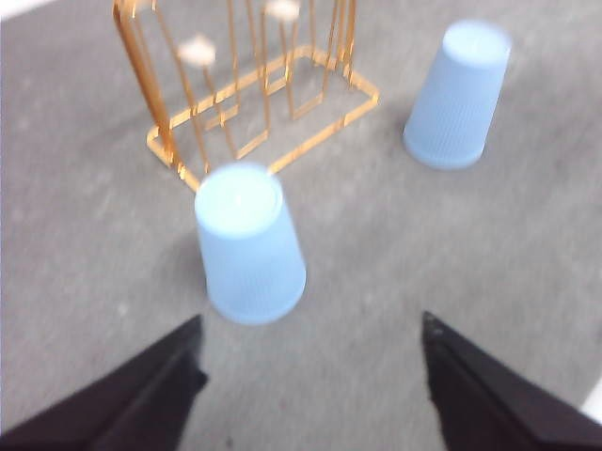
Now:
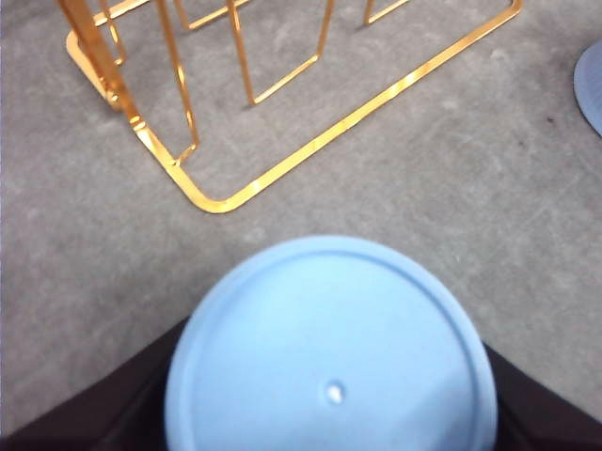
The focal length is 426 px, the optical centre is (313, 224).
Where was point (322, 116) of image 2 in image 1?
[270, 161]
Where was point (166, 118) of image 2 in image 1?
[195, 165]
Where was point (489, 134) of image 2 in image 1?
[356, 162]
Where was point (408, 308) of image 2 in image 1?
[259, 180]
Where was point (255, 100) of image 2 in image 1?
[237, 158]
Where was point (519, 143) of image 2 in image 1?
[372, 164]
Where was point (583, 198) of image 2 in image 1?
[405, 186]
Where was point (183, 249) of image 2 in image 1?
hidden
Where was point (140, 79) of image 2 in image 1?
[182, 154]
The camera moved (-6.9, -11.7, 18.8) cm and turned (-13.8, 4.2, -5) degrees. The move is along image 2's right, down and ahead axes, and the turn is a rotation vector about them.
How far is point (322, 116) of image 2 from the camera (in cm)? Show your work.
Same point in image 1: (270, 161)
Lens distortion: small
Corrected for the turn = (270, 161) rotated by (13.8, -4.2, 5) degrees = (245, 44)
Parallax in x = 245 − 322 = -77 px
Pixels from centre = 245 − 313 = -68 px
Depth = (focal length × move right − pixels from centre × move ahead) ÷ parallax = (426 × (-6.9) − (-68) × 18.8) ÷ (-77) = (-2939.4 − (-1278.4)) ÷ (-77) = -1661 ÷ (-77) = 21.6 cm
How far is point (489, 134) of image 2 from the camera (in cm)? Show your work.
Same point in image 1: (356, 162)
Lens distortion: small
Corrected for the turn = (356, 162) rotated by (13.8, -4.2, 5) degrees = (337, 55)
Parallax in x = 337 − 489 = -152 px
Pixels from centre = 337 − 313 = 24 px
Depth = (focal length × move right − pixels from centre × move ahead) ÷ parallax = (426 × (-6.9) − 24 × 18.8) ÷ (-152) = (-2939.4 − 451.2) ÷ (-152) = -3390.6 ÷ (-152) = 22.3 cm
